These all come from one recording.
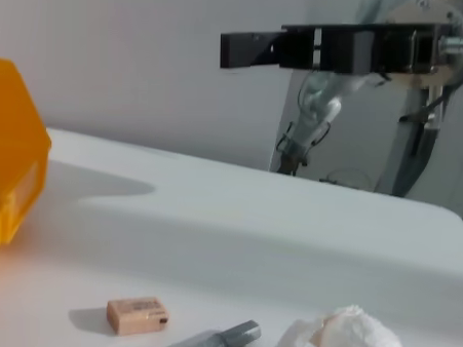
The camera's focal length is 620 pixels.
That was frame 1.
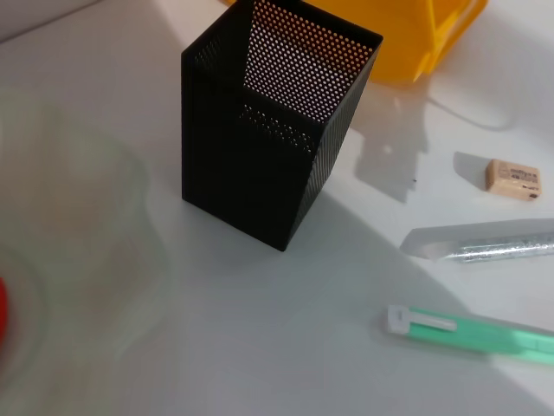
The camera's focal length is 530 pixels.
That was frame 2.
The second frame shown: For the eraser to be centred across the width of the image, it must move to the left.
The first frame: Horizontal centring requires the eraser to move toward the right.
